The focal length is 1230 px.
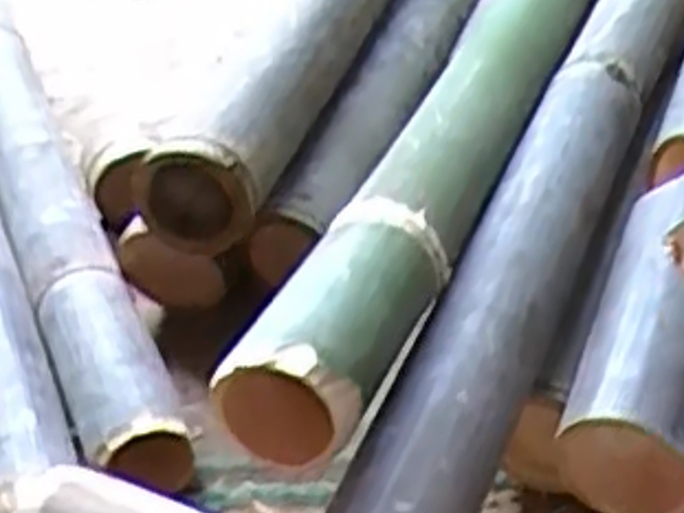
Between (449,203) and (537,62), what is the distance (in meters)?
0.201

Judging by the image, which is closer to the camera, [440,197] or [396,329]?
[396,329]

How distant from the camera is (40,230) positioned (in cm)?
87.1

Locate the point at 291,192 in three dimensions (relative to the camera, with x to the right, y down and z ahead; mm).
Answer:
(-33, -42, 821)

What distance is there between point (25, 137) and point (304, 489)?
378mm

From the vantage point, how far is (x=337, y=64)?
906mm

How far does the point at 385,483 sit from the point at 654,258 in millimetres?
219

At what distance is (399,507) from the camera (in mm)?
542

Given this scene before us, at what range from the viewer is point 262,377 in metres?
0.532

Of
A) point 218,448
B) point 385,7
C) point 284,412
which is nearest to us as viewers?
point 284,412

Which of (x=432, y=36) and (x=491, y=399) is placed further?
(x=432, y=36)

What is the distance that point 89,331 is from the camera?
762mm

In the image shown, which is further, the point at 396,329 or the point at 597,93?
the point at 597,93

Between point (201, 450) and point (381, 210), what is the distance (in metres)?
0.221

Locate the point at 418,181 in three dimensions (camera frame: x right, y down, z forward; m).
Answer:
(0.043, -0.042, 0.684)

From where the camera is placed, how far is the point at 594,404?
594 mm

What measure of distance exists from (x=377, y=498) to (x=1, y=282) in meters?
0.371

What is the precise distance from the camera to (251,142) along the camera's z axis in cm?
78.3

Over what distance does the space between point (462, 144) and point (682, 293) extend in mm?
165

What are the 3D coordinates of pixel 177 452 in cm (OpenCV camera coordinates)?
(-9.5, 11.2, 72.0)

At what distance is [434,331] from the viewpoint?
0.635 metres

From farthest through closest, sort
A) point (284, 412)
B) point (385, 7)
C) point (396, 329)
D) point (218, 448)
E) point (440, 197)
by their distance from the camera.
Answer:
point (385, 7) → point (218, 448) → point (440, 197) → point (396, 329) → point (284, 412)

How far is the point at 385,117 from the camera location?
3.001 ft
